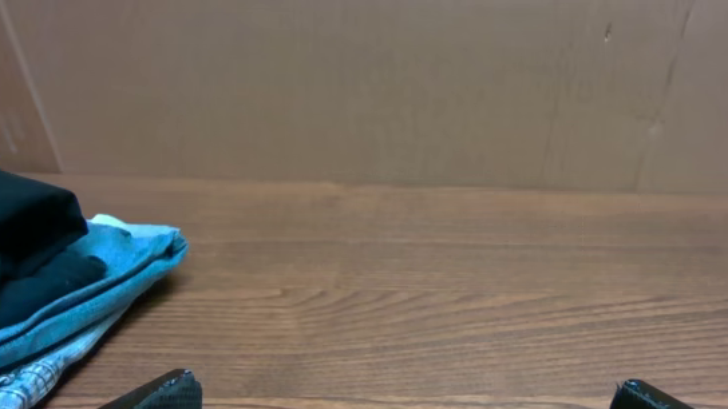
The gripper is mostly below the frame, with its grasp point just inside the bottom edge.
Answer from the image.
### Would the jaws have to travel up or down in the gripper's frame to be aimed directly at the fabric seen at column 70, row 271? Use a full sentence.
In the tool frame, pointing straight at the fabric seen at column 70, row 271 requires the gripper to move down.

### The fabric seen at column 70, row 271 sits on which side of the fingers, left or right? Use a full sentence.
To center on the fabric seen at column 70, row 271, the arm must translate left.

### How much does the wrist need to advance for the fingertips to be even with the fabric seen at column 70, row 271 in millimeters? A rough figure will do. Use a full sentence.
The approach-axis offset between the TCP and the fabric seen at column 70, row 271 is 178 mm.

